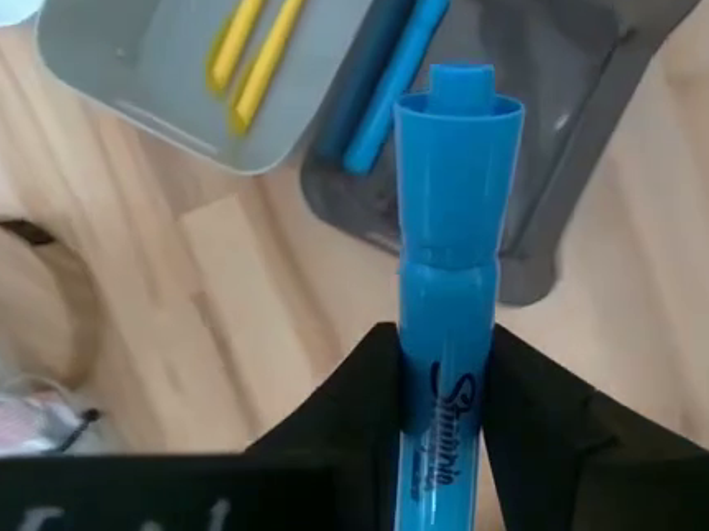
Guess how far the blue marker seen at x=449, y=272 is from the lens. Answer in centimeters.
Roughly 8.1 cm
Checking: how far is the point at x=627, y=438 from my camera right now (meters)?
Roughly 0.060 m
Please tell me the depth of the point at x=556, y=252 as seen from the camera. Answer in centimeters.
Roughly 32.8 cm
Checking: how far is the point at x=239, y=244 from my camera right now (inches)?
Roughly 14.0 in
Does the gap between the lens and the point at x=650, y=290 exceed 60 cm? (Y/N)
N
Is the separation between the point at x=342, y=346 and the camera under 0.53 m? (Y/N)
Y
